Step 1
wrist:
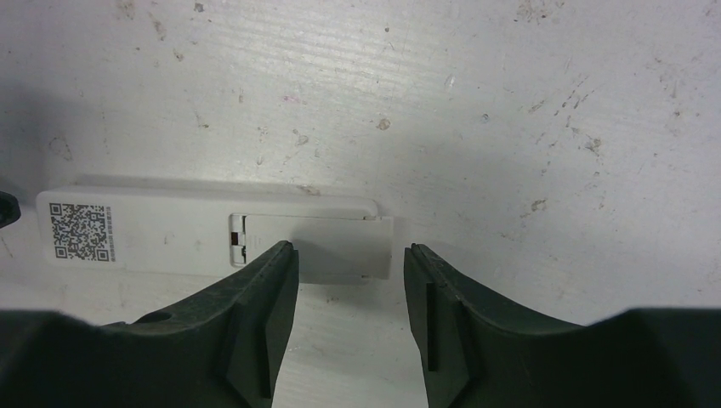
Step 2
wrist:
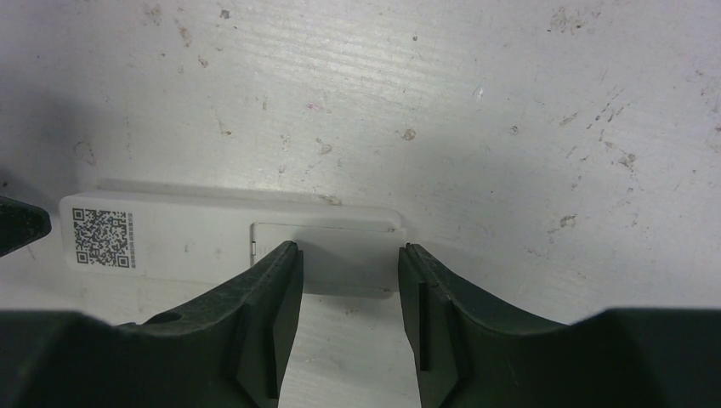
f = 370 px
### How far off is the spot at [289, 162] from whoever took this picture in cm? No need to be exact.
Its depth is about 17 cm.

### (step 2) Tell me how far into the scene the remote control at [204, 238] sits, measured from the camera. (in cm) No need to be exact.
Its depth is about 15 cm.

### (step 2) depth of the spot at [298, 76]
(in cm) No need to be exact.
It's about 16 cm away.

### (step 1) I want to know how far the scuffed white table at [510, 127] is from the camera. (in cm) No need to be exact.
About 16 cm from the camera.

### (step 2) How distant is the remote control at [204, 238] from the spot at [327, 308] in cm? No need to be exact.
roughly 7 cm

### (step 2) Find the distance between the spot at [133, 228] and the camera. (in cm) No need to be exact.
The camera is 16 cm from the spot at [133, 228].

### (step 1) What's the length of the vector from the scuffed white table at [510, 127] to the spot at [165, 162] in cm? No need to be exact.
I get 16 cm.

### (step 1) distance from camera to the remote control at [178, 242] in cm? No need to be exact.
The remote control at [178, 242] sits about 16 cm away.

